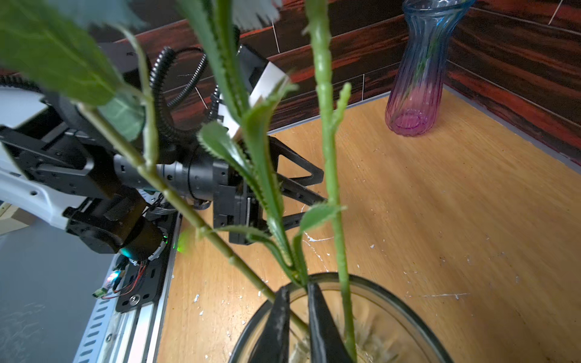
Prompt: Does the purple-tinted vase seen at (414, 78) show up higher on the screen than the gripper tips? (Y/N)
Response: Y.

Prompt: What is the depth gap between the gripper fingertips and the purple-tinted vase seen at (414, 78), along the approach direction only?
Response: 368 mm.

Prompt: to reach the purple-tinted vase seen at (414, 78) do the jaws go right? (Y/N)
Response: Y.

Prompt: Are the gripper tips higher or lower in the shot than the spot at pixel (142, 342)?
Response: Higher.

